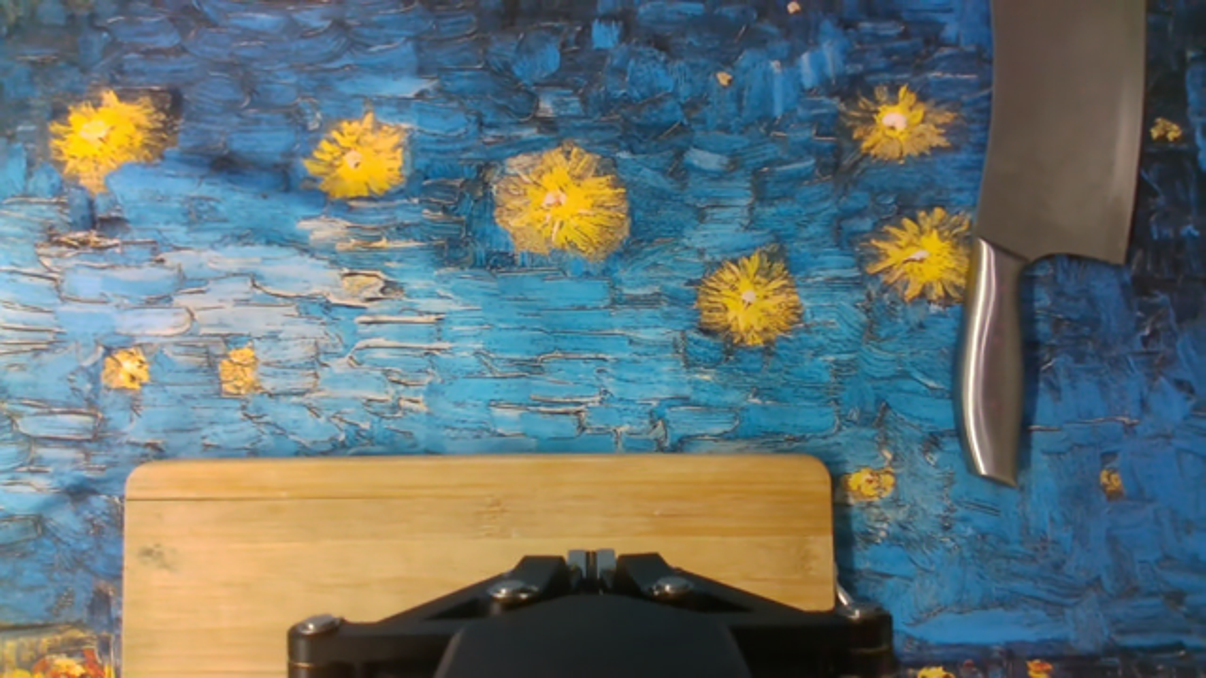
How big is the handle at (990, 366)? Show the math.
Real size ≈ 11.2 cm
Edges: (983, 475), (999, 250)
Size in pixels = √((999 − 983)² + (475 − 250)²) = 226 px
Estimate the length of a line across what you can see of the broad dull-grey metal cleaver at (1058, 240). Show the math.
Real size ≈ 8.1 cm
Edges: (973, 233), (1125, 247)
Size in pixels = √((1125 − 973)² + (247 − 233)²) = 153 px
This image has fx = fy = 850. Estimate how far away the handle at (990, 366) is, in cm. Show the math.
Distance = focal length × real size / size in pixels = 850 × 11.2 / 226 = 42.1 cm
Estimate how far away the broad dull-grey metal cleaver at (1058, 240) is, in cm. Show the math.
Distance = focal length × real size / size in pixels = 850 × 8.1 / 153 = 45.0 cm
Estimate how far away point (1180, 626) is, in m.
0.43
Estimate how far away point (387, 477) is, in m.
0.41
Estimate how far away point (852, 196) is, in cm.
43.6
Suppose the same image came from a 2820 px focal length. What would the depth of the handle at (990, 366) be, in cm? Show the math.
Distance = focal length × real size / size in pixels = 2820 × 11.2 / 226 = 139.8 cm
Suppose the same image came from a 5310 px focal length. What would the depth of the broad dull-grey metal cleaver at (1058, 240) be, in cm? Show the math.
Distance = focal length × real size / size in pixels = 5310 × 8.1 / 153 = 281.1 cm
